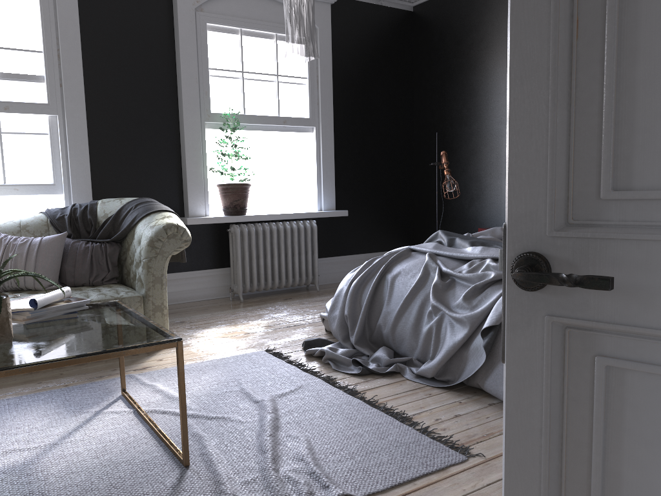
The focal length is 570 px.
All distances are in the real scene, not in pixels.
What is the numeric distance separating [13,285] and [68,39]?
237 cm

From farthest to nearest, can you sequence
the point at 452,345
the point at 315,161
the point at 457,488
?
1. the point at 315,161
2. the point at 452,345
3. the point at 457,488

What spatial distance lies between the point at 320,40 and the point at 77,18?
263cm

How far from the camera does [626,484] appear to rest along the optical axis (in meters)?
1.08

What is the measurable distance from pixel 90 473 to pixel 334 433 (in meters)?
1.08

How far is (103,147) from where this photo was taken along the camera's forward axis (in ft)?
18.3

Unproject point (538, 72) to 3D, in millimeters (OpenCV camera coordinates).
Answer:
(396, -356, 1089)

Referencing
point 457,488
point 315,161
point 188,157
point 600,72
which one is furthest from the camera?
point 315,161

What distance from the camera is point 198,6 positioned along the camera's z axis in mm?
5875

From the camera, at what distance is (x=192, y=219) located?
19.1ft

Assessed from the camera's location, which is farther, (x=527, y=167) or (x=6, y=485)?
(x=6, y=485)

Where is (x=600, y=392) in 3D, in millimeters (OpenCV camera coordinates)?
(512, 253, 1086)

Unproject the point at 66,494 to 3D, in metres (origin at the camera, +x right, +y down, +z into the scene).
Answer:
(-1.03, 0.92, 2.23)

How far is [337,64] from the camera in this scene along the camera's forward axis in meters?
6.96

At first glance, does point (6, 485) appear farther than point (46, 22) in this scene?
No

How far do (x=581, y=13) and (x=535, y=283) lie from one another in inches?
19.9

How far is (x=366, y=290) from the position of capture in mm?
4142

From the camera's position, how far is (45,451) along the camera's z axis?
8.57ft

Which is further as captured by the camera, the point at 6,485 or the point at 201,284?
the point at 201,284

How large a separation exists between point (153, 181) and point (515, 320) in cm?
527

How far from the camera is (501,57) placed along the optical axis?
6417 millimetres

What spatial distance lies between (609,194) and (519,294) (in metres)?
0.26

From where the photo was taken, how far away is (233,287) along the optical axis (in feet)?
20.2
